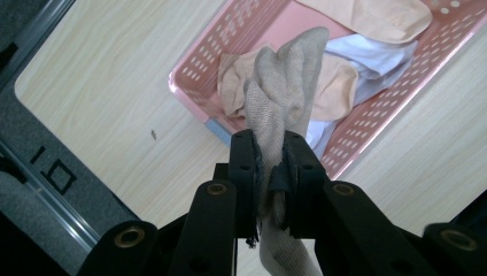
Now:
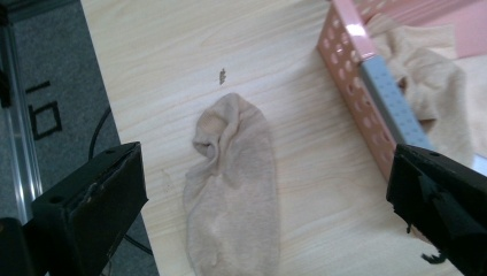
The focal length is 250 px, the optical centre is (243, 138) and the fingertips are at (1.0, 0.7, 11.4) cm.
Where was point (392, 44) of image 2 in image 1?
[236, 73]
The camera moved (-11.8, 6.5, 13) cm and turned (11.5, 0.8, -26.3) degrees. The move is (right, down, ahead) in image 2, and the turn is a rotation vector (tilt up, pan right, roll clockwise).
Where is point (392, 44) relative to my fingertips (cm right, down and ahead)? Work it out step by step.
Match in image 1: (236, 73)
Lens distortion: small
Without the rotation = (236, 73) rotated by (-11.5, -0.8, 26.3) degrees = (250, 126)
Parallax in x = 250 - 392 = -142 px
Pixels from centre = 250 - 243 = 7 px
Depth = (focal length * move right - pixels from centre * move ahead) / parallax = (250 * (-11.8) - 7 * 13) / (-142) = (-2950 - 91) / (-142) = -3041 / (-142) = 21.4 cm
Right of the camera: about 12.9 cm
Down from the camera: about -8.1 cm
From the fingertips = (right, down, depth) - fingertips = (12.9, -8.1, 21.4) - (1.0, 0.7, 11.4) = (11.9, -8.8, 10.0) cm
Between the fingers? no
